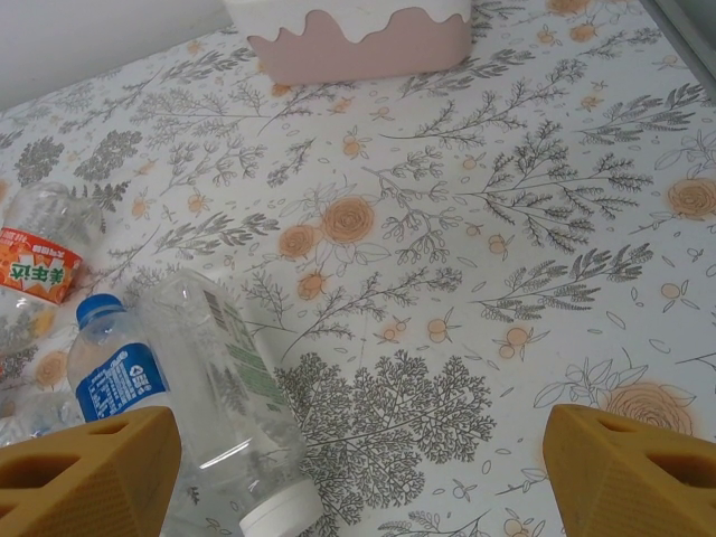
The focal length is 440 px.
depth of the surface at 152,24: 0.498 m
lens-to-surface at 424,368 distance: 0.267 m
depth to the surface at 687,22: 0.323 m
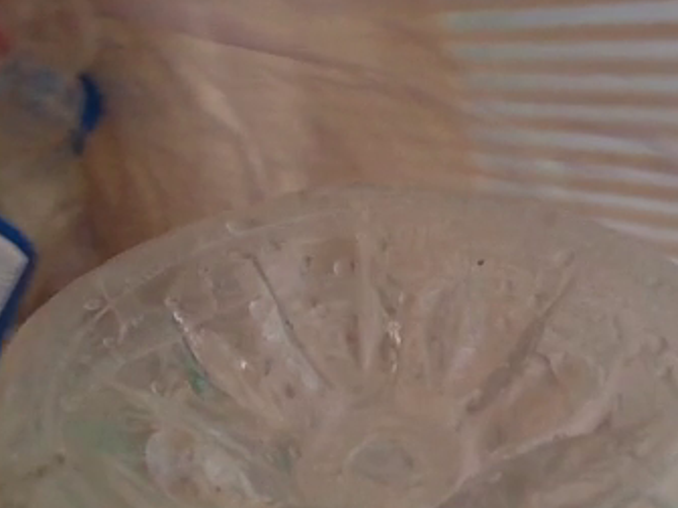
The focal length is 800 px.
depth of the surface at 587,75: 0.140 m
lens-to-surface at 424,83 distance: 0.168 m
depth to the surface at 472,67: 0.157 m
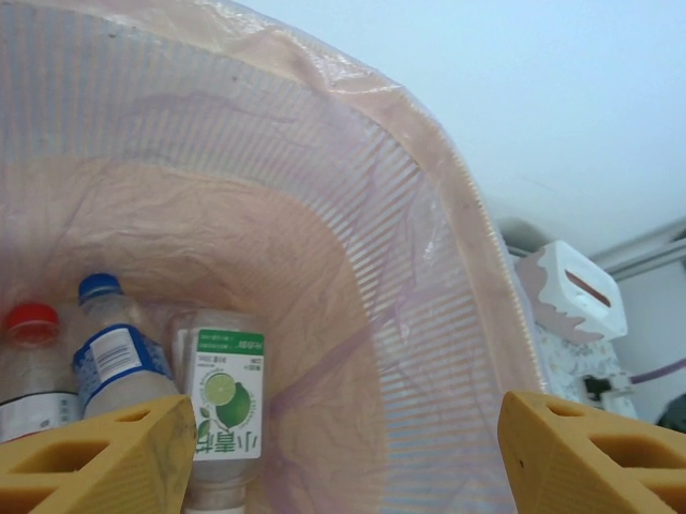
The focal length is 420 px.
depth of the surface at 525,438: 0.081 m
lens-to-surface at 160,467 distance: 0.078 m
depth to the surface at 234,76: 0.196 m
